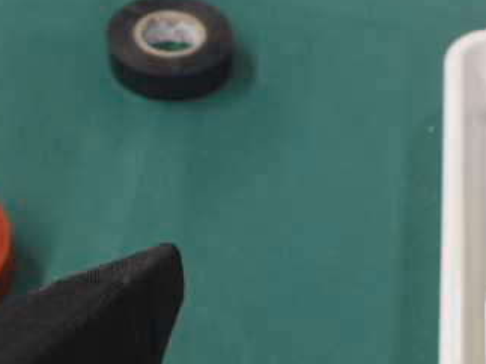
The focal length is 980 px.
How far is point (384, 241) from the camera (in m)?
0.47
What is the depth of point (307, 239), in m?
0.46
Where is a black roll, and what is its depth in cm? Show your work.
Position in the image: (169, 41)
Edge pixels: (109, 47), (232, 47)
Size in pixels = 232 - 109 = 123 px
Physical size ≈ 6.3 cm
Distance = focal length · physical size / size in pixels = 980 · 6.3 / 123 = 50.2 cm
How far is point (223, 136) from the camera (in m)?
0.50
